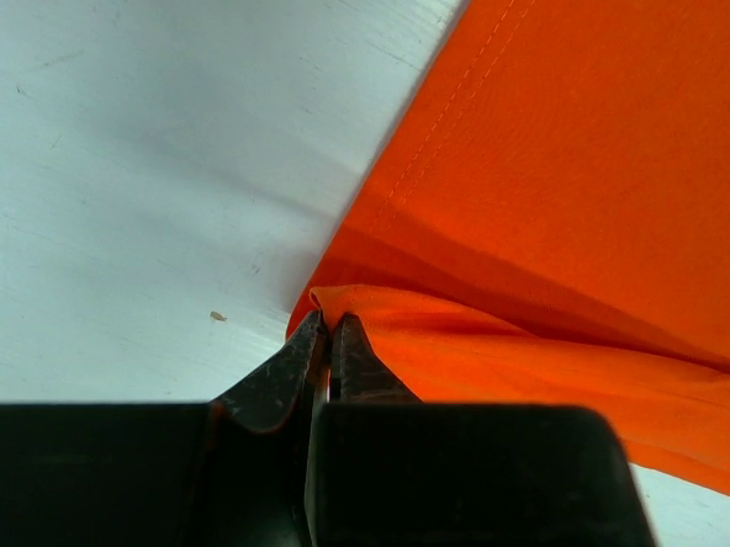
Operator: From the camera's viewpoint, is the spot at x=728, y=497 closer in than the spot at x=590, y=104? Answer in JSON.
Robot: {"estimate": false}
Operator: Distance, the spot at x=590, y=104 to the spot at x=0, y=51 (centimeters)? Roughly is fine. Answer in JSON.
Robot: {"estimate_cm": 19}
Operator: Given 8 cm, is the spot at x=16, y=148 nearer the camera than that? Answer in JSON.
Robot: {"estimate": false}
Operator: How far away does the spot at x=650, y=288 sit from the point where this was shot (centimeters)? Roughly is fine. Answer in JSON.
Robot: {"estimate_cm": 20}
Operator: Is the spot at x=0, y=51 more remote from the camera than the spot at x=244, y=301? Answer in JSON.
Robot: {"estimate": false}
